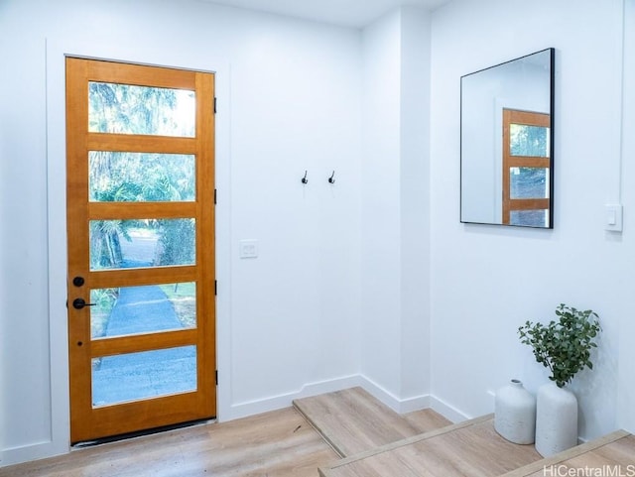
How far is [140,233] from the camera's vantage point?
2.79 m

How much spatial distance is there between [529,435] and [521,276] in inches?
32.8

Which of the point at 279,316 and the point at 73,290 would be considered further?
the point at 279,316

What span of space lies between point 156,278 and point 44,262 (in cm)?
63

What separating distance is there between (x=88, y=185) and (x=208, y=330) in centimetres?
120

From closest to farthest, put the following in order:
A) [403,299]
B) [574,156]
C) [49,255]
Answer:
[574,156]
[49,255]
[403,299]

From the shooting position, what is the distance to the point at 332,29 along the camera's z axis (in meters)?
3.31

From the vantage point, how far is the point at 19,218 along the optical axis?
8.19ft

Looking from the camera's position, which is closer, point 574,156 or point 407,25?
point 574,156

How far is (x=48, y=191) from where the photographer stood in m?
2.54

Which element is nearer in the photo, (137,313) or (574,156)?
(574,156)

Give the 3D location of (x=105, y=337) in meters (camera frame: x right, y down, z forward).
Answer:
(-1.33, 0.62, 2.73)

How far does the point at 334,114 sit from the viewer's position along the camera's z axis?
3.35 metres

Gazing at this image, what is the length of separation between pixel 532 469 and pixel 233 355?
1968 millimetres

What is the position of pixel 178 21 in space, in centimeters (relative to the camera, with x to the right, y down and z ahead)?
(-90, -141, 282)

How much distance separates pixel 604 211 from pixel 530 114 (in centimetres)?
66

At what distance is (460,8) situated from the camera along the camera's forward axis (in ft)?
9.22

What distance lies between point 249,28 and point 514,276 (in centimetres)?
238

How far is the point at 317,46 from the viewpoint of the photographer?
3.26 metres

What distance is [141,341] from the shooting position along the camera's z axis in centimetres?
282

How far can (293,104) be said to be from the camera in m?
3.19

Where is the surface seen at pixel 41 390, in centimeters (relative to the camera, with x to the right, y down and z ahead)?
(-163, 89, 256)

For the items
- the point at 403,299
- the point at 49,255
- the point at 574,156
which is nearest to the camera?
the point at 574,156
